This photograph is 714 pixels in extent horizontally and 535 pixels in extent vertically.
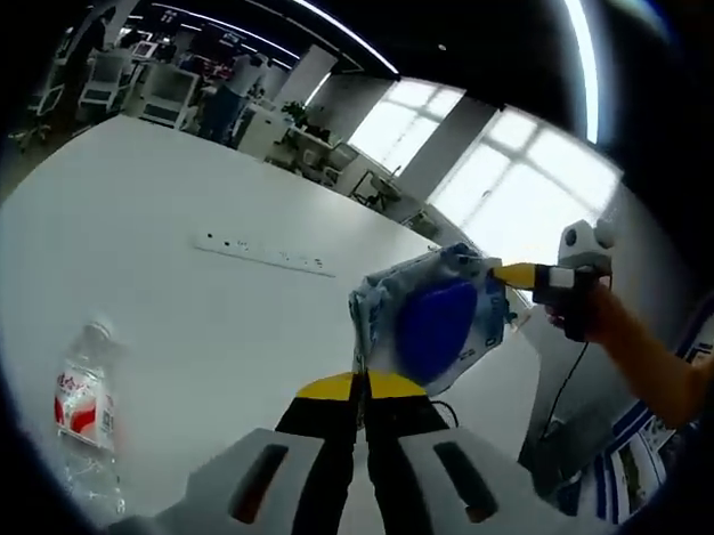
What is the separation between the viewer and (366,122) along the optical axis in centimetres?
399.7

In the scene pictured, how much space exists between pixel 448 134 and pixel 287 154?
10.421 feet

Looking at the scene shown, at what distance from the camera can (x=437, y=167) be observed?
2.763 m

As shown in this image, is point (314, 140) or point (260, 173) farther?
point (314, 140)

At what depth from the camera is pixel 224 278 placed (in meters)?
0.303

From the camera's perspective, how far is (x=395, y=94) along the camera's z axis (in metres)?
3.607

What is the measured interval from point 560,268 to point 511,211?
96.11 inches

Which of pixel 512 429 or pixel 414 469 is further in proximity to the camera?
pixel 512 429

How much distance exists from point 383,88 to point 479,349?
5.147 metres

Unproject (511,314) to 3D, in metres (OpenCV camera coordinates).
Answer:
(1.037, 0.316, 1.350)

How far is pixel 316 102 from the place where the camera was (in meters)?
5.404

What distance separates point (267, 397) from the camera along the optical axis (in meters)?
0.215

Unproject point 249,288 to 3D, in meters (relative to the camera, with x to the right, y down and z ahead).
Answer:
(-0.156, 0.030, 0.322)

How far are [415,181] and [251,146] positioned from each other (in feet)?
7.180

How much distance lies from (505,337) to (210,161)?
1.414m

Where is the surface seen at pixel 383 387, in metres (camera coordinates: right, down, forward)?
(0.012, 0.052, 0.095)

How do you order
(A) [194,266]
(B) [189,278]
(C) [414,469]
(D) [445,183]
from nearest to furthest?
(C) [414,469] → (B) [189,278] → (A) [194,266] → (D) [445,183]

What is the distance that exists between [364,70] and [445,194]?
4153 mm

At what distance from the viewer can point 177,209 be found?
33.0 cm

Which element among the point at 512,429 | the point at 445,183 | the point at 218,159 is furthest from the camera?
the point at 445,183

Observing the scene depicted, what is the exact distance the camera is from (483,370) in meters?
0.567

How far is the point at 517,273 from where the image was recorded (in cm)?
20.8
